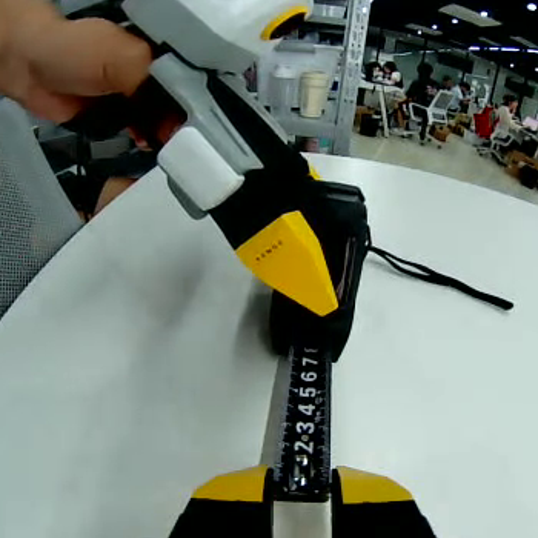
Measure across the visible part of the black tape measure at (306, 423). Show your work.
Physical size ≈ 2.0 cm
Endpoints: (281, 422), (329, 425)
Size in the image = sqrt((329 - 281)^2 + (425 - 422)^2) = 48 px
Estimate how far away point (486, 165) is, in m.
3.733
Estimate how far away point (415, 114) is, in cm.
372.5
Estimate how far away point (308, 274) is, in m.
0.139
